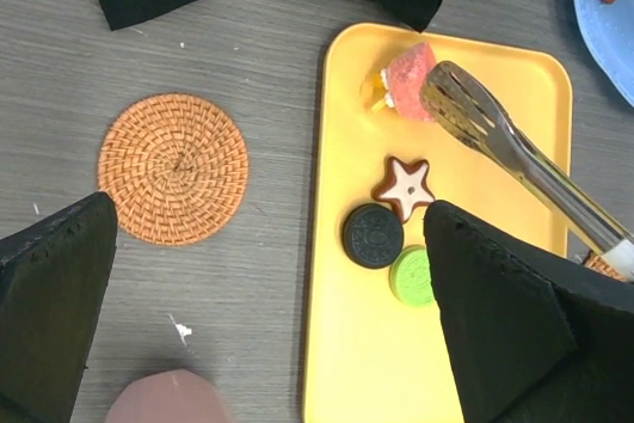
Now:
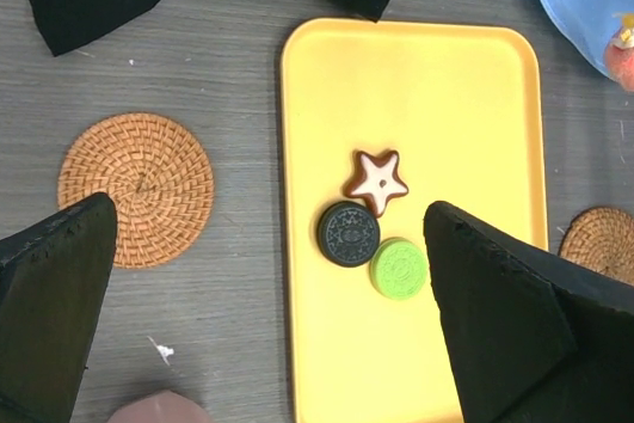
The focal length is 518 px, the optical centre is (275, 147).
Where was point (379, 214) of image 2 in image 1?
[404, 220]
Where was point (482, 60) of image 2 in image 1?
[518, 82]
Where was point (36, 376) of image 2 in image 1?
on the gripper
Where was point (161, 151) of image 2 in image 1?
[202, 133]
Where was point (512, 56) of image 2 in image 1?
[548, 82]
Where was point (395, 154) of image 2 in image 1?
[426, 164]
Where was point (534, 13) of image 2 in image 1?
[571, 43]
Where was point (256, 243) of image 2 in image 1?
[282, 234]
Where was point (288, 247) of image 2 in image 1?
[313, 243]
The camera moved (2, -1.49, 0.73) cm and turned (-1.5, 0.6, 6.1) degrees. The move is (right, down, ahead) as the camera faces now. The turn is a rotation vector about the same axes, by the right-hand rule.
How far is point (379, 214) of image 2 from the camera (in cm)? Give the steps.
Match in image 1: (404, 220)
Lens distortion: small
With the camera's turn undone = (404, 220) rotated by (1.5, -0.6, -6.1) degrees = (404, 192)
Parallax in x = 404 - 379 = 25 px
Pixels from centre = 404 - 275 = 129 px
Depth = (focal length * move right - pixels from centre * move ahead) / parallax = (518 * 2 - 129 * 0.73) / 25 = (1036 - 94.17) / 25 = 941.83 / 25 = 37.7 cm
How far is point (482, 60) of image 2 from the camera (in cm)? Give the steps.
Match in image 1: (518, 82)
Lens distortion: small
With the camera's turn undone = (518, 82) rotated by (1.5, -0.6, -6.1) degrees = (503, 43)
Parallax in x = 503 - 482 = 21 px
Pixels from centre = 503 - 275 = 228 px
Depth = (focal length * move right - pixels from centre * move ahead) / parallax = (518 * 2 - 228 * 0.73) / 21 = (1036 - 166.44) / 21 = 869.56 / 21 = 41.4 cm
